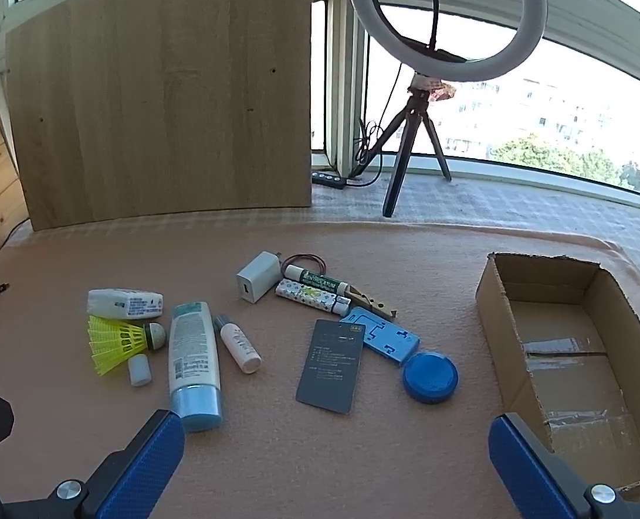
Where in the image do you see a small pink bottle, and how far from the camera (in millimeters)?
[238, 344], 321 millimeters

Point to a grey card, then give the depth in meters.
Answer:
(332,366), 0.320 meters

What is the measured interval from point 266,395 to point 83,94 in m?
0.540

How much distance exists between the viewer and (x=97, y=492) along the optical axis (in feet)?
0.189

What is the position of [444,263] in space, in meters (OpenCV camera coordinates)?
(0.157, 0.003, 0.438)

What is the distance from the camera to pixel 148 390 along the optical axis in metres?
0.301

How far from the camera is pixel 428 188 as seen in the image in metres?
0.606

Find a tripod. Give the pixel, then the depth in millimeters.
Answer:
[417, 109], 499 millimeters

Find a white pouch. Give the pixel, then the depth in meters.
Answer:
(125, 304), 0.308 meters

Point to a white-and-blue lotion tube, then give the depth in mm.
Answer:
(194, 360), 296 mm

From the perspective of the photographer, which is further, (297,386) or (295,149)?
(295,149)

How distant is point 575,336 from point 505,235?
203mm

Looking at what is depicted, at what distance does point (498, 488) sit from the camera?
8.67 inches

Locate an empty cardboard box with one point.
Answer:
(586, 360)

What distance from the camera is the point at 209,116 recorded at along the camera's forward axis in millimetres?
483

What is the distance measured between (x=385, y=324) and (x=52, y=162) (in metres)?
0.612

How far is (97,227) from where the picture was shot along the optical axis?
0.541 metres

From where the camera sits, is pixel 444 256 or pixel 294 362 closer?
pixel 294 362

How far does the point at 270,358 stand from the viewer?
0.332m

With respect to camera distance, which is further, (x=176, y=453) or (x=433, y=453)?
(x=433, y=453)

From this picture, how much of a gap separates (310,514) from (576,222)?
2.124 ft

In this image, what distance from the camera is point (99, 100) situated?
18.03 inches

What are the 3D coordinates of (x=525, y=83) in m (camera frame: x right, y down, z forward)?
(0.389, -0.360, 0.563)
